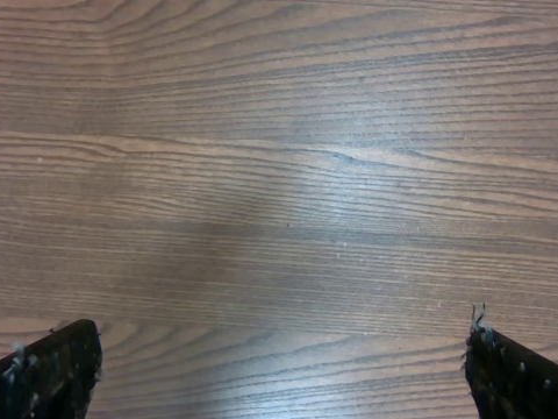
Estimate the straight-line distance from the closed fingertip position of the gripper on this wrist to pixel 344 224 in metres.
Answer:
0.24

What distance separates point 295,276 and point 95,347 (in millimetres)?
240

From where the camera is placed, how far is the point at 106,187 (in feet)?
1.08

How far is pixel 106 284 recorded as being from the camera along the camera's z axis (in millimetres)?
331

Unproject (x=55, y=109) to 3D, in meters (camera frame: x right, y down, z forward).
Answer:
(-0.192, -0.085, 0.327)

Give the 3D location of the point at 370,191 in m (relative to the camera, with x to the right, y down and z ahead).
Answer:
(0.079, -0.015, 0.324)

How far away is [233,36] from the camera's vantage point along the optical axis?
32.2 cm

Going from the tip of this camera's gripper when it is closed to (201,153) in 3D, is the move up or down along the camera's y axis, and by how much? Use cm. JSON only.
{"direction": "up", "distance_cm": 8.2}

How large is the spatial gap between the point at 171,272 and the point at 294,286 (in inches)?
4.23

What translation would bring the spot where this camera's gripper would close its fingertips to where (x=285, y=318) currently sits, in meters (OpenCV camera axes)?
(0.004, 0.060, 0.233)

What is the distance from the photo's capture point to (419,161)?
322mm

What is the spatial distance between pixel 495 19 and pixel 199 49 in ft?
0.84

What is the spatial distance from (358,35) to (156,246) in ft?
0.82

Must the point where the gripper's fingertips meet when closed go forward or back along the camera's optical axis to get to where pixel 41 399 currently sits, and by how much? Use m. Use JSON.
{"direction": "back", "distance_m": 0.019}

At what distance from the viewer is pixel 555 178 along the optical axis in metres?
0.32

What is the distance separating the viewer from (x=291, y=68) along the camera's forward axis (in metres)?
0.32

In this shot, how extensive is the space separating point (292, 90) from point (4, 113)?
0.817ft

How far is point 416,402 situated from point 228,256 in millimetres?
210

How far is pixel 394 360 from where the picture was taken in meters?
0.33

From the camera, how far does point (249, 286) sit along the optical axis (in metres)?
0.33

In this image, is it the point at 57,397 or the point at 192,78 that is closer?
the point at 57,397

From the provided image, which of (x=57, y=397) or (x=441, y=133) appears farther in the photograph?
(x=441, y=133)

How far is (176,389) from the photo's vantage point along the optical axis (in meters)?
0.33

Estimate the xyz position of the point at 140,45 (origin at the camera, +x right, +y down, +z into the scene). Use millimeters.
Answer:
(-118, -139, 324)
